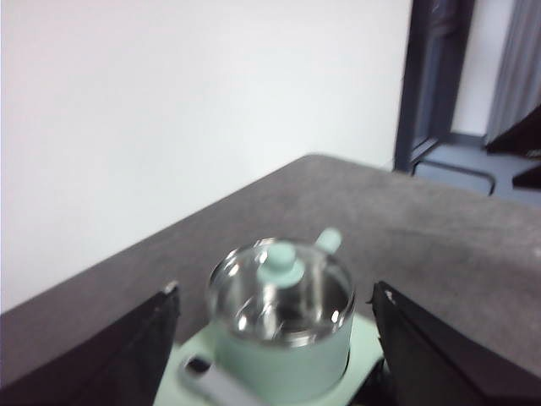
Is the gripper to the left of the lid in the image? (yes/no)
yes

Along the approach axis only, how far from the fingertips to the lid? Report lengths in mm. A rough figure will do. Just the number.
232

